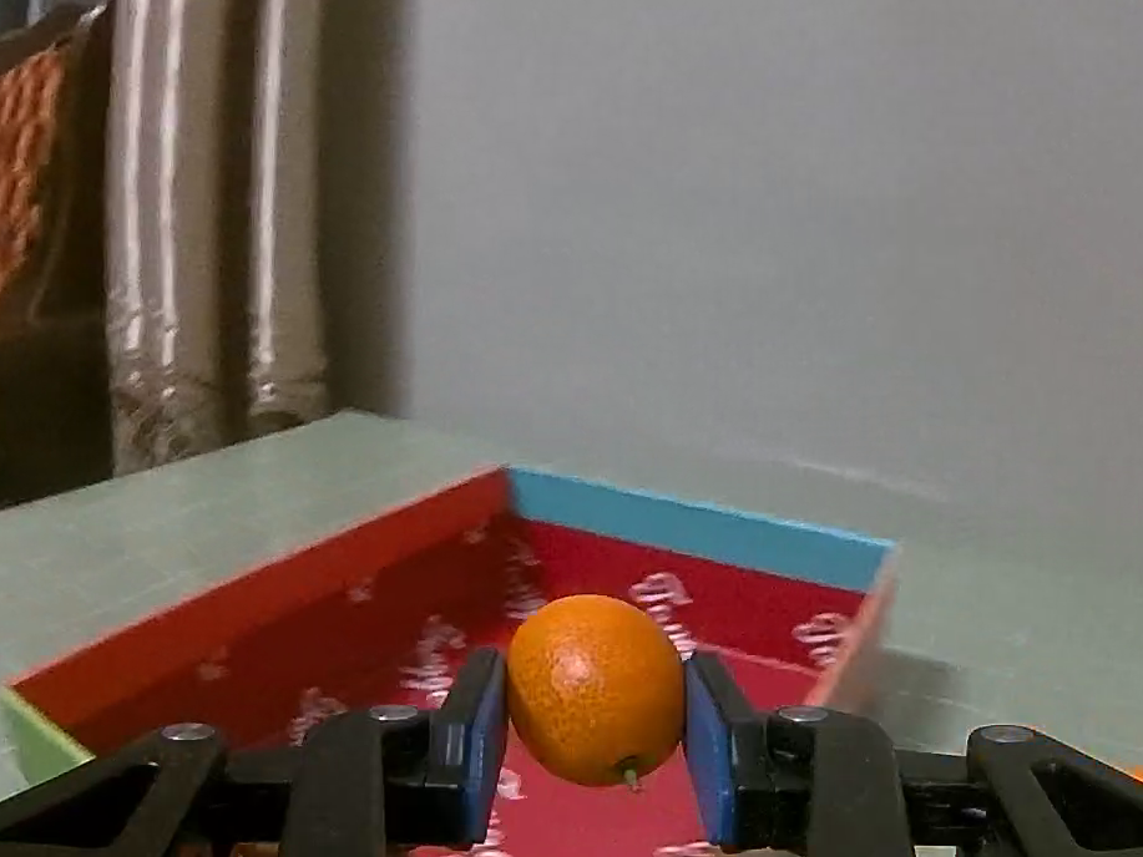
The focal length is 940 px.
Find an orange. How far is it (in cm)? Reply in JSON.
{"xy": [593, 677], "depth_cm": 12.1}
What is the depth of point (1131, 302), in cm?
43.8
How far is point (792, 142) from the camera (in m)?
0.53
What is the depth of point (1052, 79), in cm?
43.6
